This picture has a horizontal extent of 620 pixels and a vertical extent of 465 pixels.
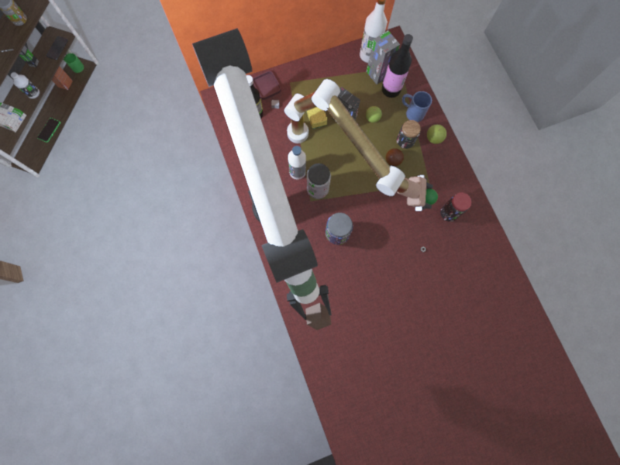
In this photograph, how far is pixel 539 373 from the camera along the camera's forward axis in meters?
1.486

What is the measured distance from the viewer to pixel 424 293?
5.081ft

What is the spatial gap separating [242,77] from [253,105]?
58 millimetres

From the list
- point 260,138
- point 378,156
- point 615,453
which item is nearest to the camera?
point 260,138

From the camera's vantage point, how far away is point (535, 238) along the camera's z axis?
8.469 ft

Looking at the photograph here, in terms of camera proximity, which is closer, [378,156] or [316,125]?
[378,156]

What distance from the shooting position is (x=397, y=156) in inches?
63.17

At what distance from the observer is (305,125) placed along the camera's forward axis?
65.50 inches

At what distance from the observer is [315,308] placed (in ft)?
3.941

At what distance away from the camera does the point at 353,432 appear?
143.5cm

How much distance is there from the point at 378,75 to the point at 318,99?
1.649 ft

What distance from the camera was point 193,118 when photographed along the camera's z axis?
2749 mm

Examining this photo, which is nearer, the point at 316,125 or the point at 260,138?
the point at 260,138

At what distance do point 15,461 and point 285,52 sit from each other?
241.7 cm

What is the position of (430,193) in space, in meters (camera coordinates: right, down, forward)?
(0.407, -0.132, 1.493)

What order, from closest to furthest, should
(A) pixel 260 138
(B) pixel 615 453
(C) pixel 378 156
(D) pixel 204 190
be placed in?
1. (A) pixel 260 138
2. (C) pixel 378 156
3. (B) pixel 615 453
4. (D) pixel 204 190

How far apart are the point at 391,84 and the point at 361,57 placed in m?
0.215

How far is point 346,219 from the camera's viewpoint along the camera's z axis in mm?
1487

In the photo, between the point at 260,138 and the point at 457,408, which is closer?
the point at 260,138

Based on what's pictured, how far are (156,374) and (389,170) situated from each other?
1.774 metres

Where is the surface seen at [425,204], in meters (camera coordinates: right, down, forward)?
(0.387, -0.092, 1.477)

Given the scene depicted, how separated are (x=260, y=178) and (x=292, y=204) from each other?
69.6 cm

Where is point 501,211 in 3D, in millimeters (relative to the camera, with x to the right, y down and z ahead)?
(1135, -122, 2619)
